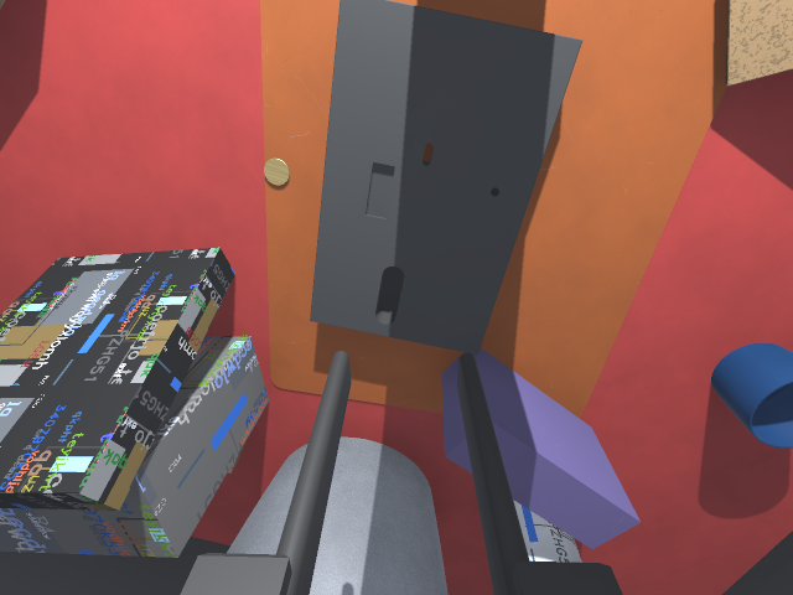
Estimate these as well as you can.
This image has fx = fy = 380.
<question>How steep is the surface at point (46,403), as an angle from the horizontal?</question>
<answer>About 68°</answer>
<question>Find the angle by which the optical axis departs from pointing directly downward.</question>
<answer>About 26°</answer>
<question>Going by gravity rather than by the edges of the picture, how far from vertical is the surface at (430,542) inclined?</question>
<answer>About 9°</answer>
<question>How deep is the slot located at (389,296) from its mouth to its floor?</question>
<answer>About 1 inch</answer>
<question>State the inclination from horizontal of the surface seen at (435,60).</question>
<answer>About 0°</answer>
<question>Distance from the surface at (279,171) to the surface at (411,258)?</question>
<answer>About 5 inches</answer>
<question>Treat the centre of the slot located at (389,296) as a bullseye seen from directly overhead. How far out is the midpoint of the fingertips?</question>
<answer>About 2 inches</answer>
